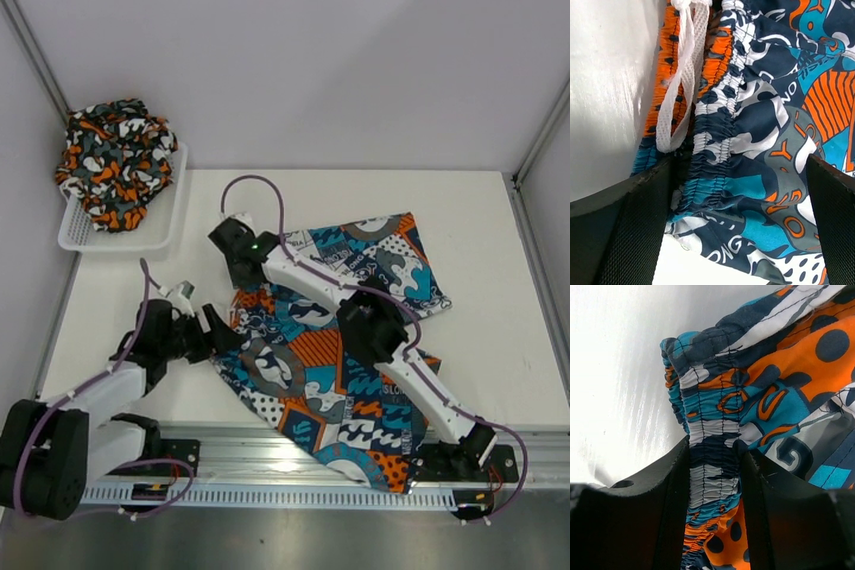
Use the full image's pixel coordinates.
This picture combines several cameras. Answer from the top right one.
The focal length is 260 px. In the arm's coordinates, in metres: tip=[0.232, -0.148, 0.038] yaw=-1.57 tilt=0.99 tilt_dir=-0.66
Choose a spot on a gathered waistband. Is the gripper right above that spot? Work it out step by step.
Gathered waistband: pixel (721, 121)
Going straight down, the gripper lands at: (737, 160)
Error right in the image: about -0.008 m
Error up in the image: about 0.023 m
Image right, in the arm's axes = (cos(yaw), sin(yaw)) = (cos(-1.57), sin(-1.57)) = (0.001, -1.000)
Image up, in the arm's axes = (-sin(yaw), cos(yaw)) = (1.000, 0.001)
Move = error right * image right + error up * image up = -0.008 * (0.001, -1.000) + 0.023 * (1.000, 0.001) = (0.023, 0.008) m
Goal = tip + move = (0.232, -0.148) + (0.023, 0.008) = (0.255, -0.140) m
Distance to move = sqrt(0.023^2 + 0.008^2) = 0.024 m
Lined up (within 0.02 m)? 0.024 >= 0.02, so no
